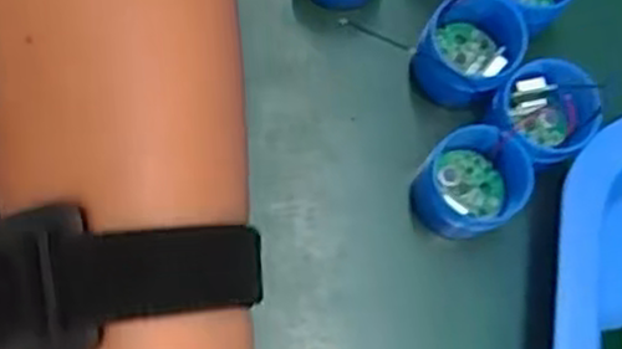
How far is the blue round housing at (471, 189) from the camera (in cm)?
27.8
